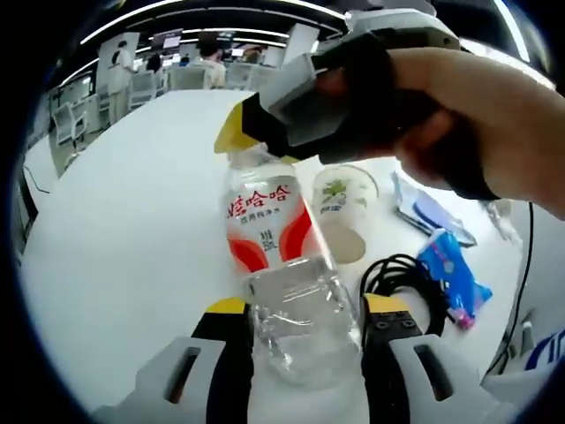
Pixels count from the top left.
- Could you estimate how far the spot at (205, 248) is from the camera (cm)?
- 14.8 centimeters
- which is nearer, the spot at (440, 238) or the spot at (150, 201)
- the spot at (150, 201)
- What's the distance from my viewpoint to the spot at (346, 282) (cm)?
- 16.2 centimeters
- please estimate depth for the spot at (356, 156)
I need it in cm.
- 11.0 centimeters
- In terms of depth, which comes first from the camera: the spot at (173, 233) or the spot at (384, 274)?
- the spot at (173, 233)
